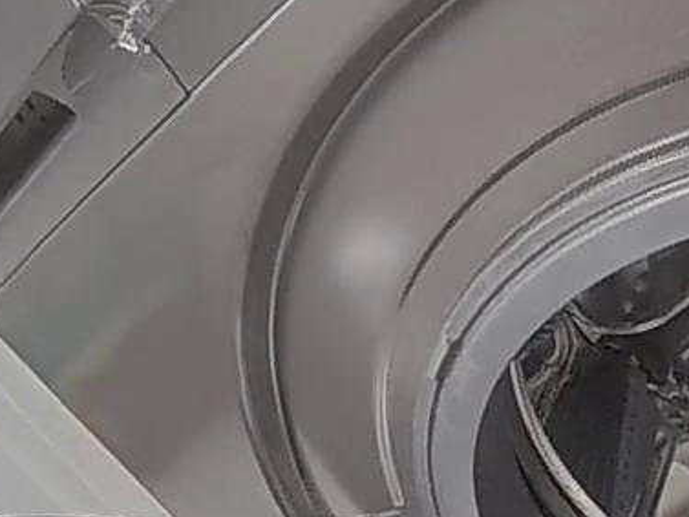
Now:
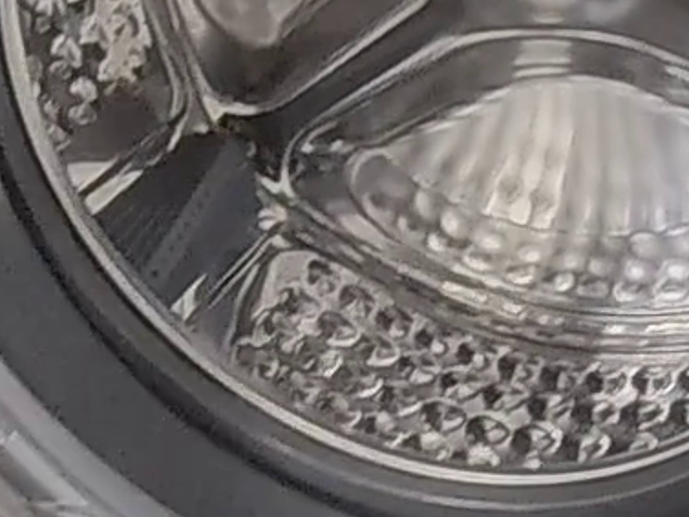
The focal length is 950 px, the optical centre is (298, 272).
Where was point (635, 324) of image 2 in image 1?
out of view
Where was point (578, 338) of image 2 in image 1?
out of view
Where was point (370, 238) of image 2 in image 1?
out of view
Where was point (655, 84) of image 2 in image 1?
out of view
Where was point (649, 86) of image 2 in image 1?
out of view
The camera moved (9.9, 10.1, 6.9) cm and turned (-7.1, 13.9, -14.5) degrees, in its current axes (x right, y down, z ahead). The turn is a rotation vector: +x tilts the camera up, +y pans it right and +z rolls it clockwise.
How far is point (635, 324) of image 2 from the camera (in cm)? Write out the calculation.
In image 1: out of view, so can't triangulate
Estimated depth ~ 50.2 cm
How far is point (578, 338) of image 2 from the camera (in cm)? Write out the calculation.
In image 1: out of view, so can't triangulate
Estimated depth ~ 51.3 cm
